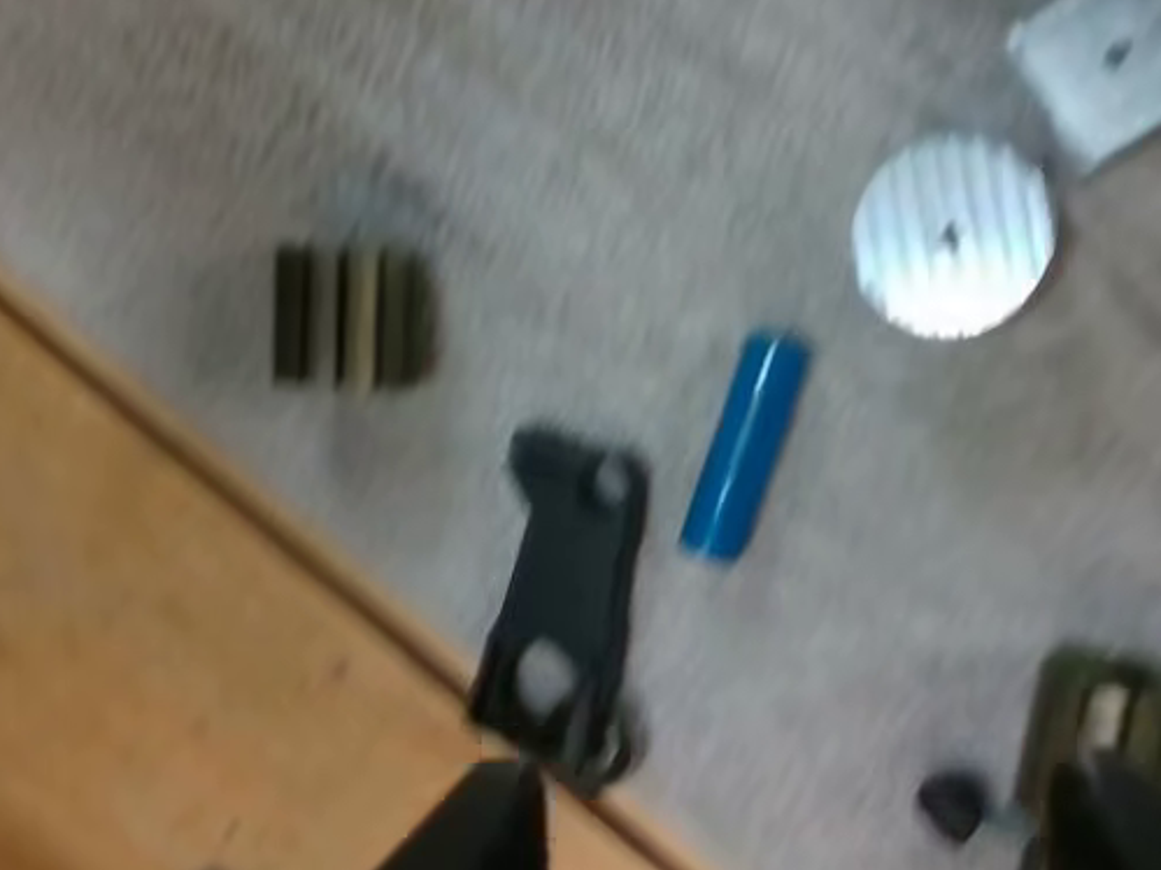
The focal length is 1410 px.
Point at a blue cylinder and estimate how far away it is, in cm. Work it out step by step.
Position in the image: (754, 426)
Endpoints: (709, 558), (784, 333)
Apparent span = sqrt((784 - 709)^2 + (558 - 333)^2) = 237 px
Real span: about 6.5 cm
Depth = focal length * real span / apparent span = 1410 * 6.5 / 237 = 38.7 cm
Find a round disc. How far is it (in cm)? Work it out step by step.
Position in the image: (955, 229)
Endpoints: (953, 136), (953, 338)
Apparent span = 338 - 136 = 202 px
Real span: about 4.9 cm
Depth = focal length * real span / apparent span = 1410 * 4.9 / 202 = 34.2 cm
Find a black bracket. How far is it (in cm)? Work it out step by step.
Position in the image: (561, 619)
Endpoints: (548, 765), (597, 448)
Apparent span = sqrt((597 - 548)^2 + (765 - 448)^2) = 321 px
Real span: about 9.1 cm
Depth = focal length * real span / apparent span = 1410 * 9.1 / 321 = 40.0 cm
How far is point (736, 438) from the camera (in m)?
0.382
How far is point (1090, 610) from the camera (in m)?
0.372
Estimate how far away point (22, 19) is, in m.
0.453
